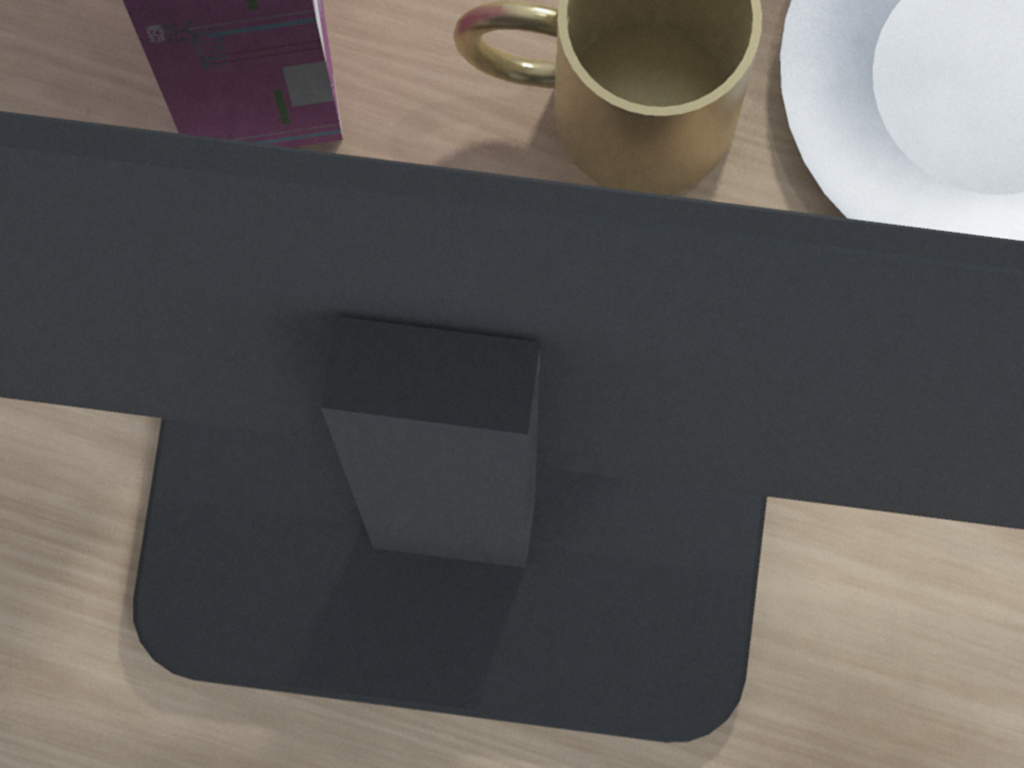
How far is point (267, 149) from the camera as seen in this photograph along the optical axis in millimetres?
625

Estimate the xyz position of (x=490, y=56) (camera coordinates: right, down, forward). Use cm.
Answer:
(-0.8, -11.7, 101.3)

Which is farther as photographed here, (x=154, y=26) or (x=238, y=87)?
(x=238, y=87)

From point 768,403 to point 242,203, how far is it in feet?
0.670

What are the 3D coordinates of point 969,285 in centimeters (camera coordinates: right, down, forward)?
(10.3, -2.2, 63.4)

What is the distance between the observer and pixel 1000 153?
3.422 feet

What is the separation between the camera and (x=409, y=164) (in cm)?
62.4

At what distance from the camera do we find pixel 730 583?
1.006 metres

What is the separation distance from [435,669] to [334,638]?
38 millimetres

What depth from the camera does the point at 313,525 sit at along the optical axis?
3.316 ft

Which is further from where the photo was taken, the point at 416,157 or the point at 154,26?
the point at 416,157

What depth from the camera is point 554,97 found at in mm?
1033

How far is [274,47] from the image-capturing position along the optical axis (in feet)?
3.058

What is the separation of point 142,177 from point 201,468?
38.7cm

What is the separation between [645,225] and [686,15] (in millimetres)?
424

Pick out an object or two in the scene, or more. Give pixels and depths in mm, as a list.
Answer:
- mug [635,70]: 1049 mm

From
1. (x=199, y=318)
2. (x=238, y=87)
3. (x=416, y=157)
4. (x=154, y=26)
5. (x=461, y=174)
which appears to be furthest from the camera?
(x=416, y=157)

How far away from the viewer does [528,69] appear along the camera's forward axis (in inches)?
40.28
